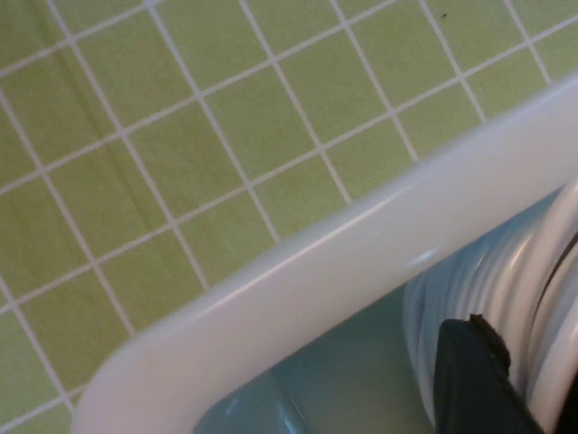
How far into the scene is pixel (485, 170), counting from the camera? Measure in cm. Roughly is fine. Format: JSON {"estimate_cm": 11}
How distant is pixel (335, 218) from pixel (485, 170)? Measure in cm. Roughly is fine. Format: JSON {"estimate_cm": 3}
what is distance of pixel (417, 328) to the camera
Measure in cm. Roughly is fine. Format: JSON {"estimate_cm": 20}
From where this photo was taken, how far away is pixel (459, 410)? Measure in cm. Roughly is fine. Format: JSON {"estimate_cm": 8}
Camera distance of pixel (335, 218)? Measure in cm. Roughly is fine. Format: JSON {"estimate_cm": 11}
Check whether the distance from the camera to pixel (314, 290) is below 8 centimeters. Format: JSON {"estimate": false}
